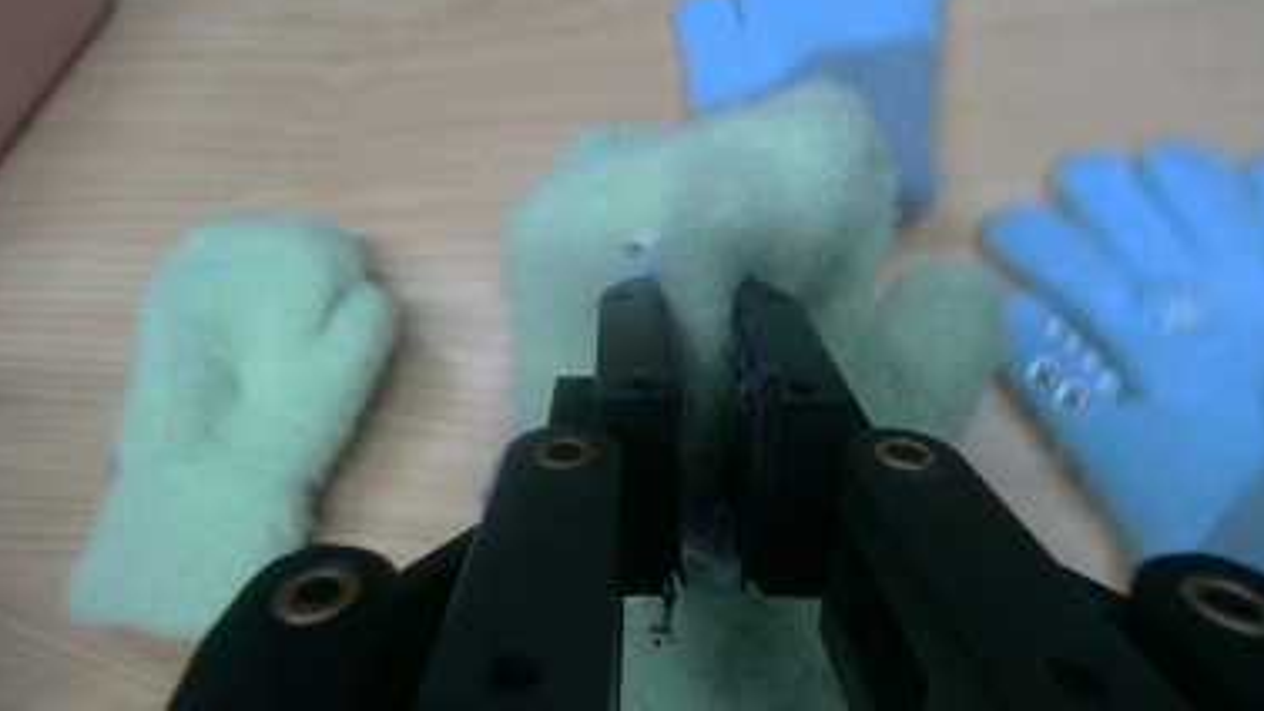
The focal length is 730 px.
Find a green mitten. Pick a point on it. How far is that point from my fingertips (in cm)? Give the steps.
Where the fingertips would meet: at (676, 363), depth ≈ 11.2 cm
Green mitten: at (266, 313), depth ≈ 18.9 cm
Ahead = object depth − fingertip depth = 18.9 − 11.2 = 7.7 cm
Right of the fingertips ≈ -10.0 cm
Down from the fingertips ≈ -0.7 cm
Total distance = √(ahead² + right² + down²) = √(7.7² + (-10.0)² + (-0.7)²) = 12.6 cm
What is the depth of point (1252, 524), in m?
0.130
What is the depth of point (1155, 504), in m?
0.135
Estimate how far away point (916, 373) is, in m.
0.105
